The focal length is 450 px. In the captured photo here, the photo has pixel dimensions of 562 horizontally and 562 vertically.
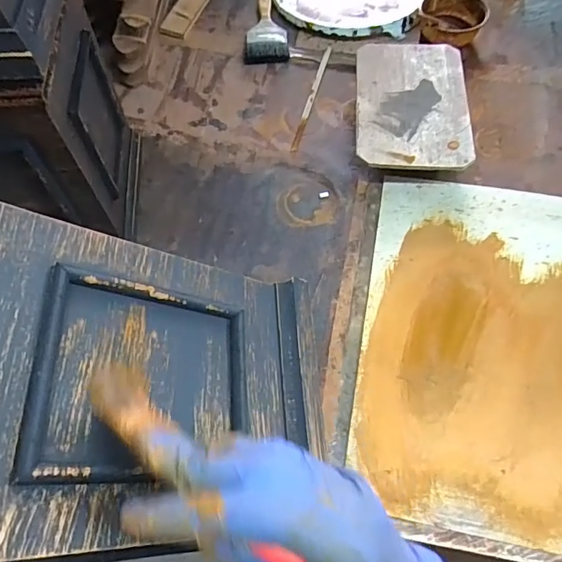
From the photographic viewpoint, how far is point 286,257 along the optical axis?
61.0 cm

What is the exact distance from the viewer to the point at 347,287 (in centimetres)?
58.6

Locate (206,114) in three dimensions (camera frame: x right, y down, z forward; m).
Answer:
(-0.119, -0.265, 0.717)

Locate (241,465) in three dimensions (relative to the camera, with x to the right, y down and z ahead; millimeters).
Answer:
(-18, 84, 205)

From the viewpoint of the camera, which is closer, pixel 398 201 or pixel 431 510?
pixel 431 510

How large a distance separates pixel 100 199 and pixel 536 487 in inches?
22.37

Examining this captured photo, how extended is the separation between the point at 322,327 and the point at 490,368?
20.0 cm

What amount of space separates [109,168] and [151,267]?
0.275m

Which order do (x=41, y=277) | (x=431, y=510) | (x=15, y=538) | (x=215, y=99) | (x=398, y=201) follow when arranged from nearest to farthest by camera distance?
(x=15, y=538), (x=41, y=277), (x=431, y=510), (x=398, y=201), (x=215, y=99)

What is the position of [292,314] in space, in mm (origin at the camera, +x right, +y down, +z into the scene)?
(10, 29, 390)

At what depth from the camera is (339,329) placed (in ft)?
1.842

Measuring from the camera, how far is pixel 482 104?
0.721 meters

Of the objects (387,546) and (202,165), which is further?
(202,165)

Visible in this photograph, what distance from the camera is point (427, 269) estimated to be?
0.584 metres

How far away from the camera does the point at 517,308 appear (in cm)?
55.4

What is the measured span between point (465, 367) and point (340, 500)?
0.380 metres

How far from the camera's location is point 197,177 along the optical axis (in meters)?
0.665

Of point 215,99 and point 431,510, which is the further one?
point 215,99

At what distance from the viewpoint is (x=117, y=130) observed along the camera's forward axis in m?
0.577

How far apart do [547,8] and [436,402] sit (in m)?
0.751

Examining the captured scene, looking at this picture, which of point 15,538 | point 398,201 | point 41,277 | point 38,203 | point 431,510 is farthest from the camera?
point 398,201

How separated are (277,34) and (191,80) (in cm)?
17.4

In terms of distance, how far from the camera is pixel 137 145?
669 mm
